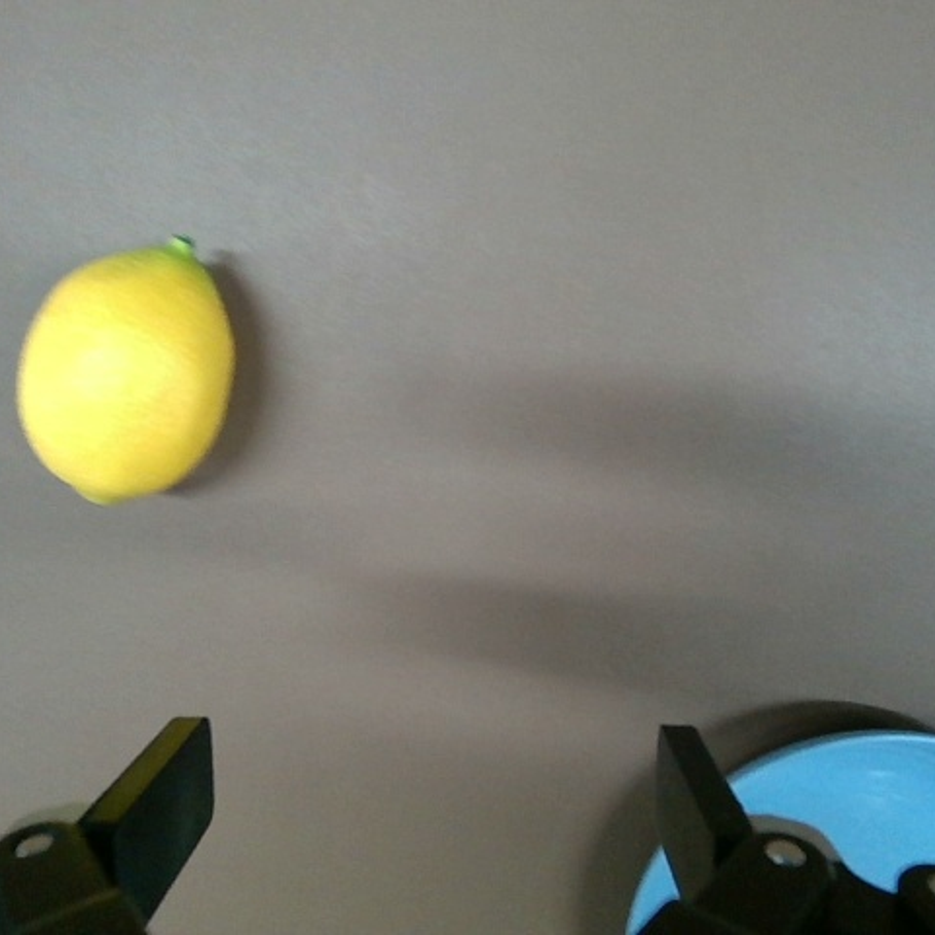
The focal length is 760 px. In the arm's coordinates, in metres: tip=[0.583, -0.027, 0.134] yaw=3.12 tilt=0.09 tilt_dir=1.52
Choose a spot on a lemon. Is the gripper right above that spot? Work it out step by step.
Lemon: at (129, 349)
Spot straight below the gripper: (458, 573)
Gap right in the picture ≈ -0.093 m
Gap up in the picture ≈ 0.090 m
Picture right, in the arm's axes = (cos(yaw), sin(yaw)) = (cos(3.12), sin(3.12)) = (-1.000, 0.022)
Picture up, in the arm's axes = (-sin(yaw), cos(yaw)) = (-0.022, -1.000)
Move = gap right × picture right + gap up × picture up = -0.093 × (-1.000, 0.022) + 0.090 × (-0.022, -1.000) = (0.091, -0.092) m
Goal = tip + move = (0.583, -0.027) + (0.091, -0.092) = (0.674, -0.119) m
Length of the move = √(0.091² + (-0.092)²) = 0.129 m
Lined up (within 0.02 m)? 0.129 ≥ 0.02, so no
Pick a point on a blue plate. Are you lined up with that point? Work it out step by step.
Blue plate: at (898, 799)
Spot straight below the gripper: (458, 573)
Gap right in the picture ≈ 0.182 m
Gap up in the picture ≈ -0.100 m
Picture right, in the arm's axes = (cos(yaw), sin(yaw)) = (cos(3.12), sin(3.12)) = (-1.000, 0.022)
Picture up, in the arm's axes = (-sin(yaw), cos(yaw)) = (-0.022, -1.000)
Move = gap right × picture right + gap up × picture up = 0.182 × (-1.000, 0.022) + (-0.100) × (-0.022, -1.000) = (-0.180, 0.104) m
Goal = tip + move = (0.583, -0.027) + (-0.180, 0.104) = (0.403, 0.077) m
Length of the move = √((-0.180)² + 0.104²) = 0.208 m
Lined up (within 0.02 m)? 0.208 ≥ 0.02, so no
